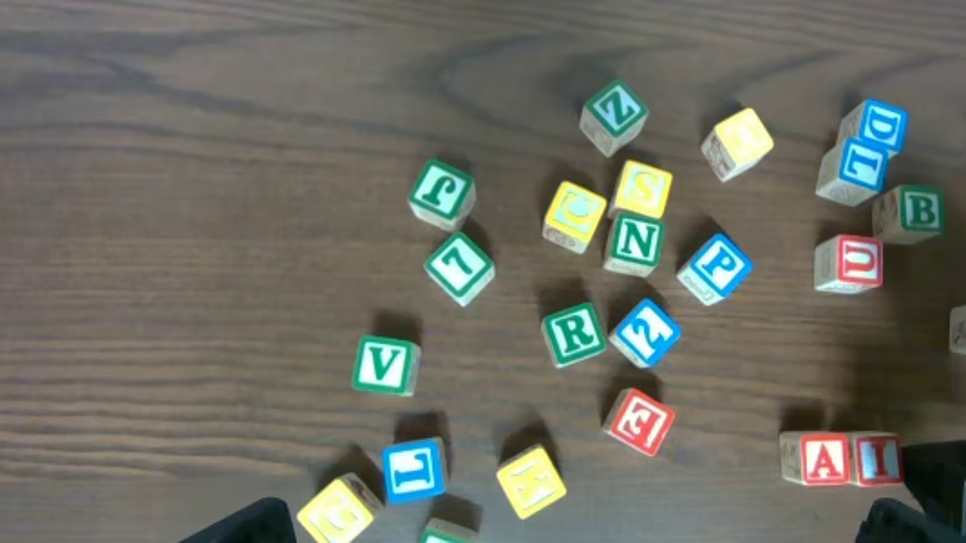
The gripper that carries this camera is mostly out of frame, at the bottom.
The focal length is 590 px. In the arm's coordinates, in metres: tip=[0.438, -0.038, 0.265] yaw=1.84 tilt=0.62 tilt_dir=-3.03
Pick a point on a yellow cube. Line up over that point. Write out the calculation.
Yellow cube: at (529, 478)
Going straight down, the gripper lands at: (519, 452)
Gap right in the picture ≈ 0.005 m
Gap up in the picture ≈ -0.014 m
Picture right, in the arm's axes = (cos(yaw), sin(yaw)) = (cos(1.84), sin(1.84)) = (-0.266, 0.964)
Picture up, in the arm's axes = (-sin(yaw), cos(yaw)) = (-0.964, -0.266)
Move = gap right · picture right + gap up · picture up = 0.005 · (-0.266, 0.964) + (-0.014) · (-0.964, -0.266) = (0.012, 0.009) m
New position = tip + move = (0.438, -0.038) + (0.012, 0.009) = (0.450, -0.029) m
Distance to move = √(0.012² + 0.009²) = 0.015 m
Lined up before moving (within 0.02 m)? 0.015 < 0.02, so yes
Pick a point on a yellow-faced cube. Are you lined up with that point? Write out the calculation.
Yellow-faced cube: at (646, 181)
Going straight down, the gripper lands at: (519, 452)
Gap right in the picture ≈ 0.072 m
Gap up in the picture ≈ 0.163 m
Picture right, in the arm's axes = (cos(yaw), sin(yaw)) = (cos(1.84), sin(1.84)) = (-0.266, 0.964)
Picture up, in the arm's axes = (-sin(yaw), cos(yaw)) = (-0.964, -0.266)
Move = gap right · picture right + gap up · picture up = 0.072 · (-0.266, 0.964) + 0.163 · (-0.964, -0.266) = (-0.176, 0.026) m
New position = tip + move = (0.438, -0.038) + (-0.176, 0.026) = (0.262, -0.012) m
Distance to move = √((-0.176)² + 0.026²) = 0.178 m
Lined up (within 0.02 m)? 0.178 ≥ 0.02, so no
